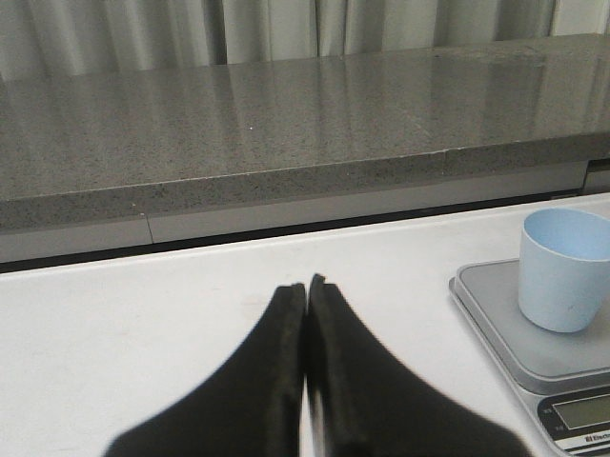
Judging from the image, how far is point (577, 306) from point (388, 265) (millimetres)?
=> approx. 209 millimetres
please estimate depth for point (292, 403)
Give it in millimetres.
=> approx. 72 millimetres
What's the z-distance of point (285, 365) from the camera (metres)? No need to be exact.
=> approx. 0.08 metres
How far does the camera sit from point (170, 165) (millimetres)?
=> approx. 579 millimetres
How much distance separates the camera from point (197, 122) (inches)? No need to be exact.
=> approx. 28 inches
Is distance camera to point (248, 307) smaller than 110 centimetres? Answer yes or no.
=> yes
